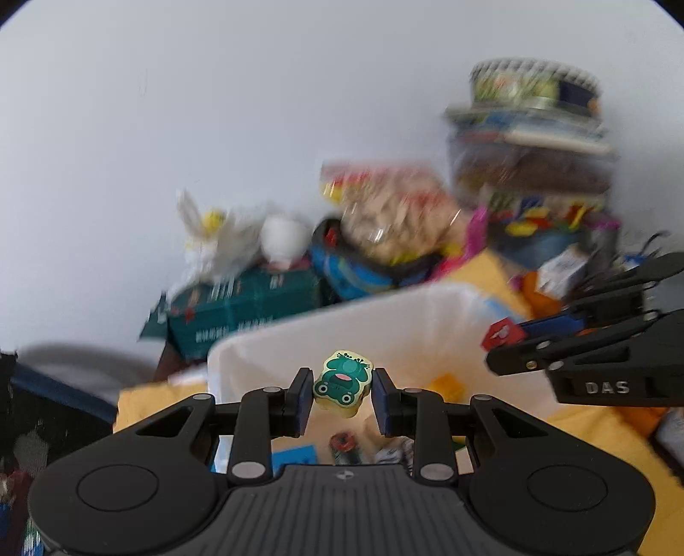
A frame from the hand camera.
Q1. How far does point [179, 188] lie from the point of view of this shot (centimeters)? Return JSON.
A1. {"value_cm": 55.3}

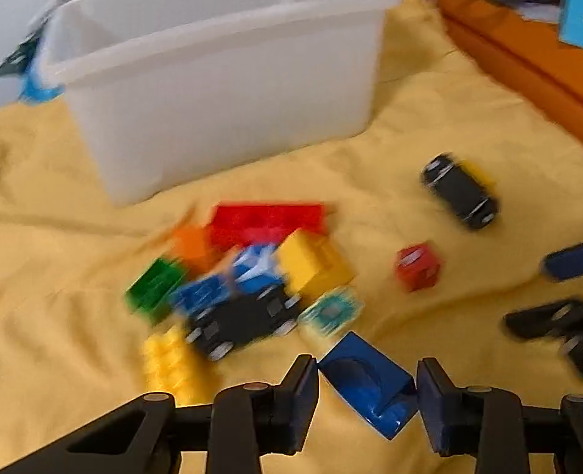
Q2. How far does point [569, 2] lie from the point of view of this shot (centimeters)? Return JSON.
A2. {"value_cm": 31.7}

